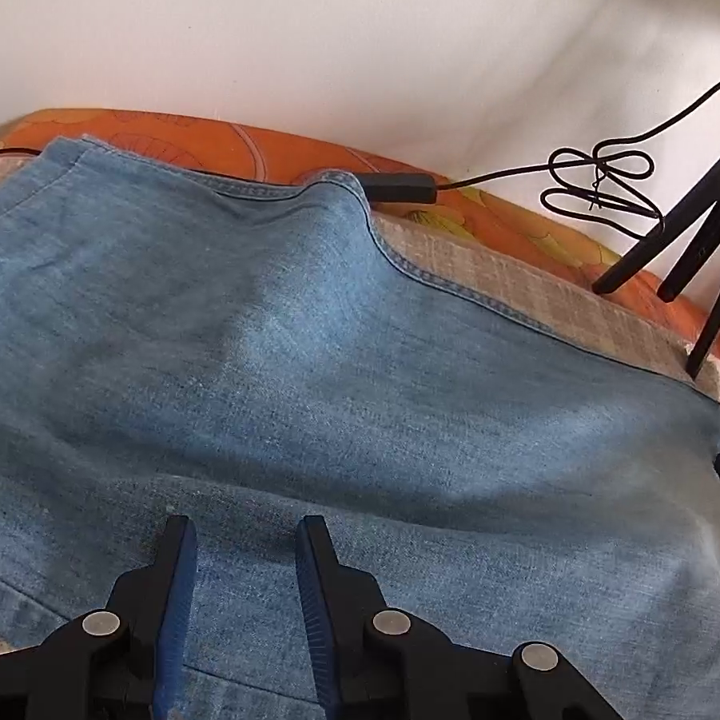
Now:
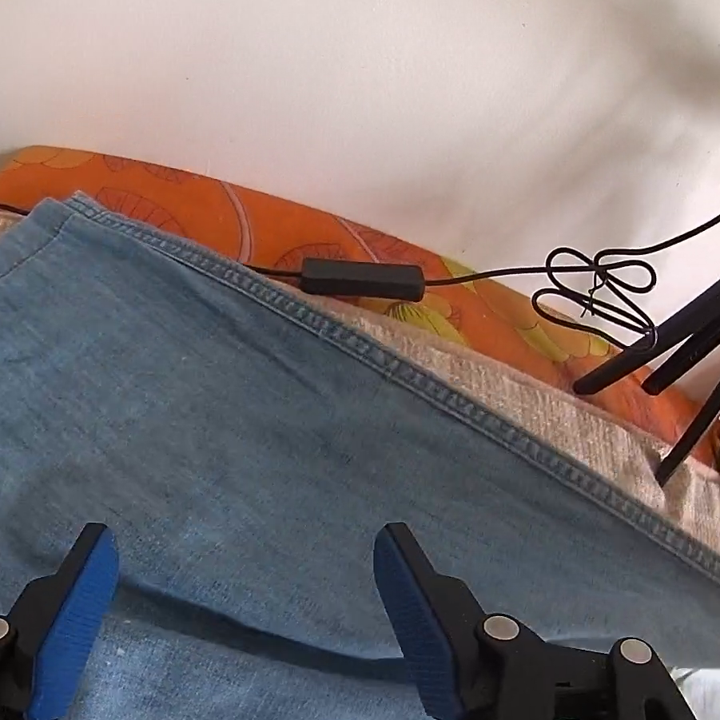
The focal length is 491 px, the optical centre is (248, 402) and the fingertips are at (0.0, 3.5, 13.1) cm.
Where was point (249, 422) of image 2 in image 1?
[282, 300]
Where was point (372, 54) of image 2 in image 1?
out of view
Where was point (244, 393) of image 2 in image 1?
[274, 276]
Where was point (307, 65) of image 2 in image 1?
[301, 6]
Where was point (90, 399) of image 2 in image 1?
[119, 288]
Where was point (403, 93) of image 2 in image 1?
[392, 22]
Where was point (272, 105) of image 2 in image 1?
[271, 46]
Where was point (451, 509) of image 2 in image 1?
[494, 379]
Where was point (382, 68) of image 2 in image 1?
[370, 2]
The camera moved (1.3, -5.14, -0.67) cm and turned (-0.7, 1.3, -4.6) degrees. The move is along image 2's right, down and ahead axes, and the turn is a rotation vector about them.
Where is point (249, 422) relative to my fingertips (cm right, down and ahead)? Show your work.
Match in image 1: (282, 300)
Lens distortion: small
With the camera's turn undone = (282, 300) rotated by (0.7, -1.3, 4.6) degrees = (279, 297)
Parallax in y = 297 - 422 = -125 px
Pixels from centre = 297 - 402 = -105 px
Depth = (focal length · move down - pixels from centre · move ahead) / parallax = (491 · (-5.14) - (-105) · (-0.67)) / (-125) = (-2523.74 - 70.35) / (-125) = -2594.09 / (-125) = 20.8 cm
Right of the camera = (x - centre x) · depth / focal length = (249 - 248) · 20.8 / 491 = 0.0 cm
Down from the camera = (y - centre y) · depth / focal length = (422 - 402) · 20.8 / 491 = 0.8 cm
Offset = (right, down, depth) - fingertips = (0.0, 0.8, 20.8) - (0.0, 3.5, 13.1) = (0.0, -2.7, 7.7) cm
Between the fingers? no
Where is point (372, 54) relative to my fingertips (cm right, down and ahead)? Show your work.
Match in image 1: out of view, so can't triangulate
Depth ≈ 21.9 cm
Right of the camera ≈ 7.0 cm
Down from the camera ≈ -19.6 cm
Offset = (right, down, depth) - fingertips = (7.0, -19.6, 21.9) - (0.0, 3.5, 13.1) = (7.0, -23.1, 8.8) cm
Between the fingers? no
